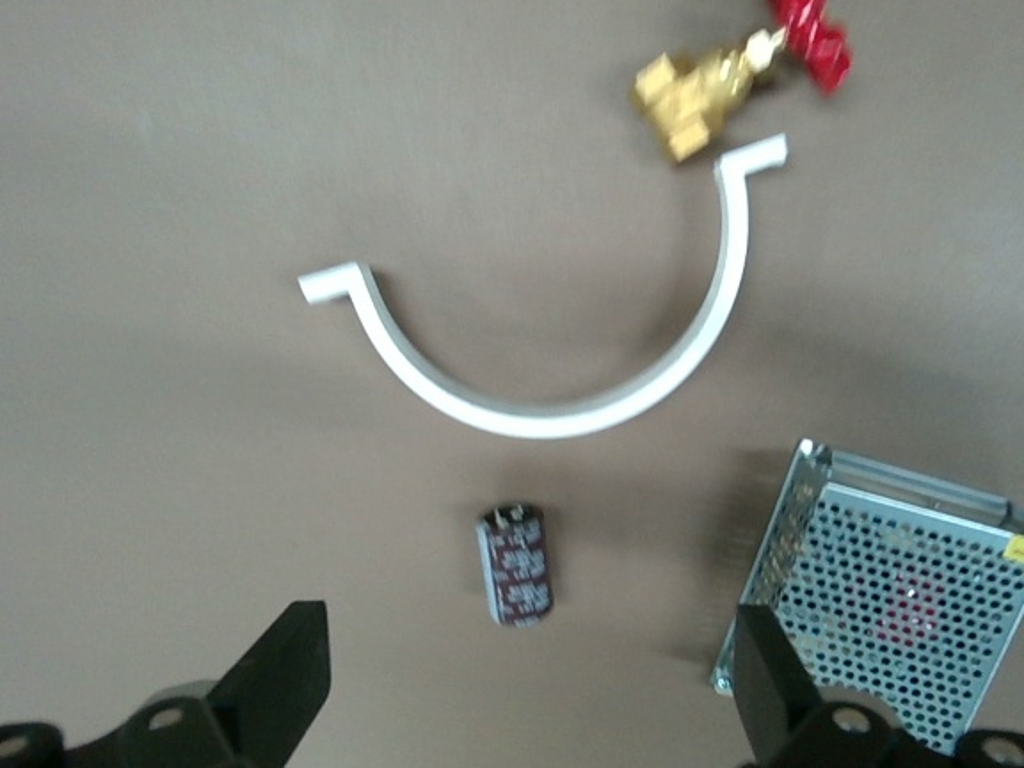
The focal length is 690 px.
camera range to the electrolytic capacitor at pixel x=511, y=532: 30 centimeters
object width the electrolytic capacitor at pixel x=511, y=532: 3 centimeters
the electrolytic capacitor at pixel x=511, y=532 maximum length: 5 centimeters
